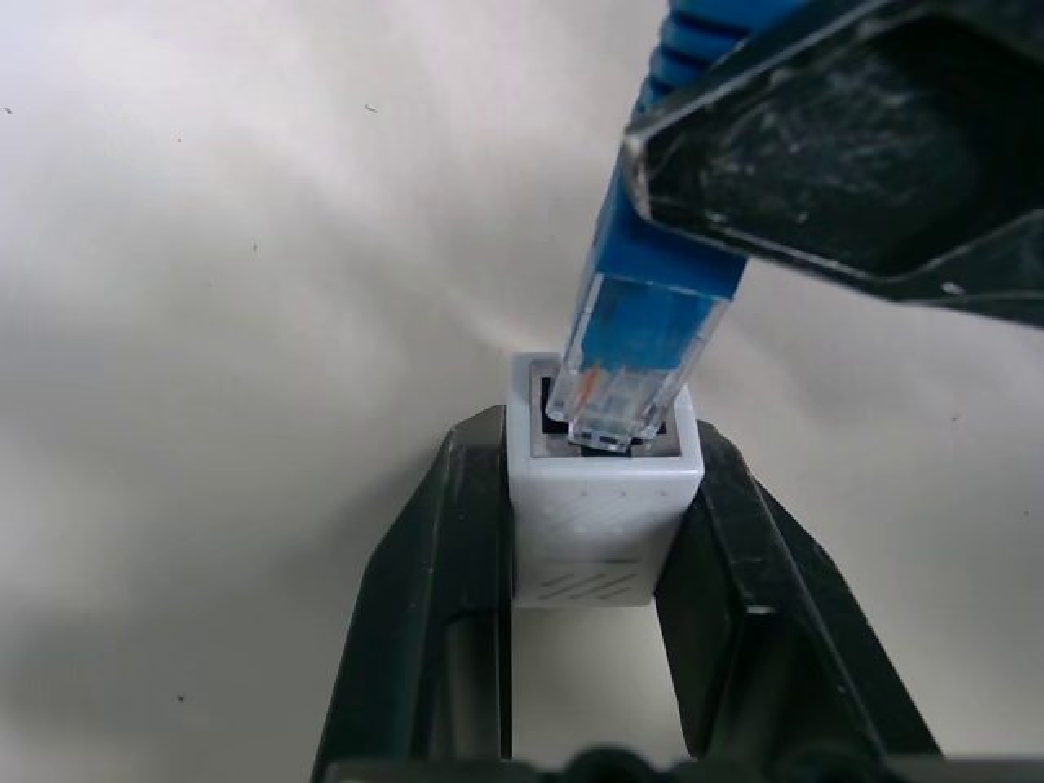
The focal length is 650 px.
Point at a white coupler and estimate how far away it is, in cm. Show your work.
Location: (601, 506)
Edges: (509, 482), (701, 476)
Size in the image = √((701 - 509)² + (482 - 476)²) = 192 px
Actual size ≈ 2.1 cm
Distance = focal length × actual size / size in the image = 650 × 2.1 / 192 = 7.1 cm
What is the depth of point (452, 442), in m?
0.080
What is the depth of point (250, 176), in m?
0.109
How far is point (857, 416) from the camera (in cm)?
12.1
